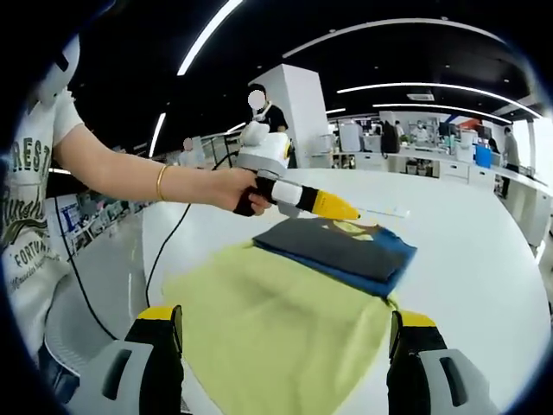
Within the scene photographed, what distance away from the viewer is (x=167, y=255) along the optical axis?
435mm

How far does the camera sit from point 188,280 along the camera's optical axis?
0.321 metres

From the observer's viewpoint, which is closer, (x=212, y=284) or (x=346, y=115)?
(x=212, y=284)

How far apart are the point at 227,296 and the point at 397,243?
328mm

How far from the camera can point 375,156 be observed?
198.6 cm

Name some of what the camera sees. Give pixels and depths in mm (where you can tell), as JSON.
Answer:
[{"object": "white counter", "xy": [467, 259]}, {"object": "garment", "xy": [285, 324], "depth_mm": 210}]

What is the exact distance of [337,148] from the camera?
7.924 ft

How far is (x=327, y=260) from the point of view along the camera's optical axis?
31.2cm

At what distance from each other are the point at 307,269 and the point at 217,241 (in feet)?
0.894

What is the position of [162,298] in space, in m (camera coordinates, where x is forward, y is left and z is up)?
(0.275, 0.236, -0.143)

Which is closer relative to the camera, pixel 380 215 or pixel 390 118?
pixel 380 215

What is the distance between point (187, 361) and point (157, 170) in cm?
27.5

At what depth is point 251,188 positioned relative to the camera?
25.0 centimetres

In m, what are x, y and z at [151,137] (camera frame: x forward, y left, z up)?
(3.881, 3.892, 2.557)

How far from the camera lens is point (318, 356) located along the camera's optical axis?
160 mm

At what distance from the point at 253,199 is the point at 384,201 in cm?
45.6

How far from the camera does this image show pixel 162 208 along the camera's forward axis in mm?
1079

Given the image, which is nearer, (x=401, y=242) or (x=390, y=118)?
(x=401, y=242)
